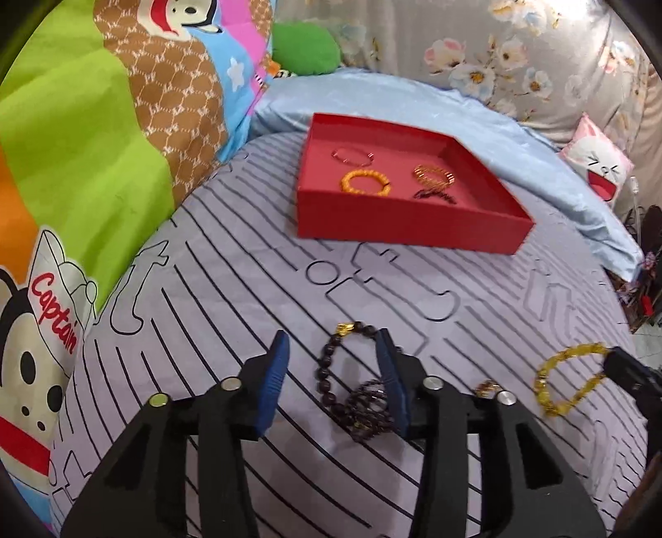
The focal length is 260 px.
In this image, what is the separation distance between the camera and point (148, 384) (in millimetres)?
118

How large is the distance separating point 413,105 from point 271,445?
71.3 cm

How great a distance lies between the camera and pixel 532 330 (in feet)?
0.565

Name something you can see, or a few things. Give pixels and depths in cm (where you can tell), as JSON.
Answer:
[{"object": "red box", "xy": [409, 232], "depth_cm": 21.2}, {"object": "dark bead bracelet", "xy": [331, 364]}, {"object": "striped bedsheet", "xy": [231, 290], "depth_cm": 17.4}]

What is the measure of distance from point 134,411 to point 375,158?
1.295 feet

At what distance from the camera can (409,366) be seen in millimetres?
87

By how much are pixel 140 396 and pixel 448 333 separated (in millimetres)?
216

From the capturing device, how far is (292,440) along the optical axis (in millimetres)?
115

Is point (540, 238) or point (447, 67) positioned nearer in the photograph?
point (540, 238)

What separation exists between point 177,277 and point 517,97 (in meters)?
1.418

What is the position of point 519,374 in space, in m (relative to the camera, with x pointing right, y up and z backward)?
(0.148, -0.083, -0.147)

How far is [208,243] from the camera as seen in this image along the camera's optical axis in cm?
20.1

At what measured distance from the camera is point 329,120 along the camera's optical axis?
1.131ft

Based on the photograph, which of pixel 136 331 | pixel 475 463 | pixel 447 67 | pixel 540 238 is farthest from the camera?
pixel 447 67

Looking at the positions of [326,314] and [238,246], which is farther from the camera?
[238,246]

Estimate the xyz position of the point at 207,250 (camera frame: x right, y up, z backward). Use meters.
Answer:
(-0.104, 0.016, -0.196)

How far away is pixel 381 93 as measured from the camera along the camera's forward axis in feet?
1.941

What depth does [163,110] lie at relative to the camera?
198 mm
